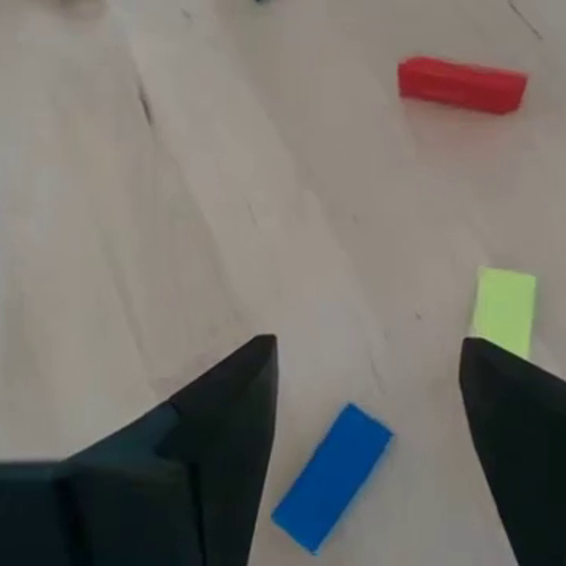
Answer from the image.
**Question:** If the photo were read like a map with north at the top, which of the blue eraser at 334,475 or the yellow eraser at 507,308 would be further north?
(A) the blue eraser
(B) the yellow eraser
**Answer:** B

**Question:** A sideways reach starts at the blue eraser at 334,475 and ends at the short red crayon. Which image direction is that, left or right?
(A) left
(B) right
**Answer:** B

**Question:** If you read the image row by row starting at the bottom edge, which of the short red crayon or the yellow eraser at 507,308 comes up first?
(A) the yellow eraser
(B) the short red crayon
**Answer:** A

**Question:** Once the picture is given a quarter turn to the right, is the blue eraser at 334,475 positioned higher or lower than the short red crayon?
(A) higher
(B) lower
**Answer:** A

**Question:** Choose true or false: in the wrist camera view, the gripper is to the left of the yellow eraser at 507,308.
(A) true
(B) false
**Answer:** A

